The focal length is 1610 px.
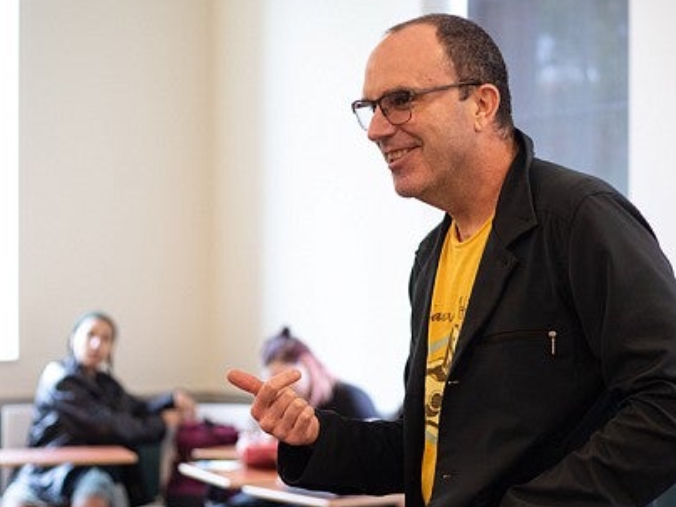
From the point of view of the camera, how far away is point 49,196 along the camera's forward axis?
781 cm

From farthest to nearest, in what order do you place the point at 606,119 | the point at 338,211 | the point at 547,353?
1. the point at 338,211
2. the point at 606,119
3. the point at 547,353

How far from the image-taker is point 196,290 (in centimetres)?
818

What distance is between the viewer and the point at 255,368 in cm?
774

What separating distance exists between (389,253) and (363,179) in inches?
14.6

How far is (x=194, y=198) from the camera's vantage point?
8.18 m

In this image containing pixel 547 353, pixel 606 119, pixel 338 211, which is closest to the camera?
pixel 547 353

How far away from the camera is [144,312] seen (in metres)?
8.03

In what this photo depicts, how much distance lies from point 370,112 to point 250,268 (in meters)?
5.66

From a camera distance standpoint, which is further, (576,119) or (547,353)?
(576,119)

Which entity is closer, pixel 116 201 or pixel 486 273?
pixel 486 273

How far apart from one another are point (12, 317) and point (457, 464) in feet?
19.8

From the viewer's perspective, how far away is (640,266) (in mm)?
1847

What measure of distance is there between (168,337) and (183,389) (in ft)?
0.89

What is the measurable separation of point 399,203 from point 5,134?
2291mm

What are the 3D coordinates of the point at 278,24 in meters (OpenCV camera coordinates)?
(-0.28, -1.07, 7.55)

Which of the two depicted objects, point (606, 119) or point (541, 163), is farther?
point (606, 119)

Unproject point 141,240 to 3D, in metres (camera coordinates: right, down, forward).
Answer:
(-0.97, -0.07, 8.04)

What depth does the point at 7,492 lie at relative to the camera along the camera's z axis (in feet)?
22.9

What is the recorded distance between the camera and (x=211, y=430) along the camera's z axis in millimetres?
7029

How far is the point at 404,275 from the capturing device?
6.55 m

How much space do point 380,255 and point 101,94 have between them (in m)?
1.97

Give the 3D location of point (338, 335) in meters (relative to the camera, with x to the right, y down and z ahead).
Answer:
(0.00, 0.36, 7.02)
